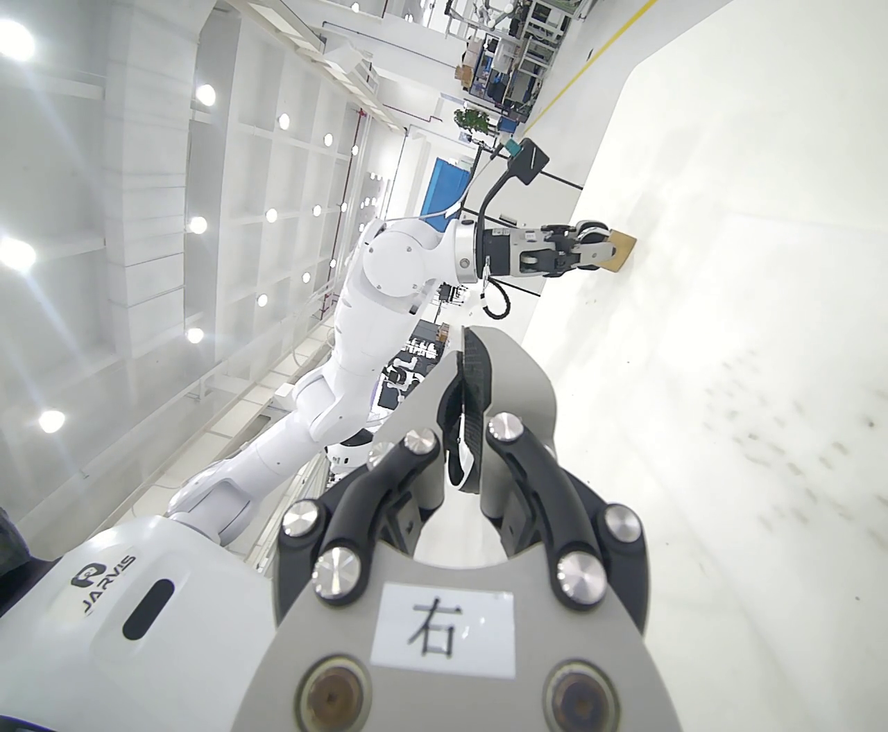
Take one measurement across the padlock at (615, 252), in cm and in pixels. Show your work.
Real size ≈ 4.4 cm
Edges: (608, 270), (624, 234)
Apparent size = √((624 - 608)² + (270 - 234)²) = 39 px
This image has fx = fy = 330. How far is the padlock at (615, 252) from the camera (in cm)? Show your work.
Depth = focal length × real size / apparent size = 330 × 4.4 / 39 = 37.2 cm
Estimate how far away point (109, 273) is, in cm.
276.2
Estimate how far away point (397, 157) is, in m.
6.235
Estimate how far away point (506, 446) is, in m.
0.079
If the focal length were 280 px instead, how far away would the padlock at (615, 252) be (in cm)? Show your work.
Depth = focal length × real size / apparent size = 280 × 4.4 / 39 = 31.6 cm
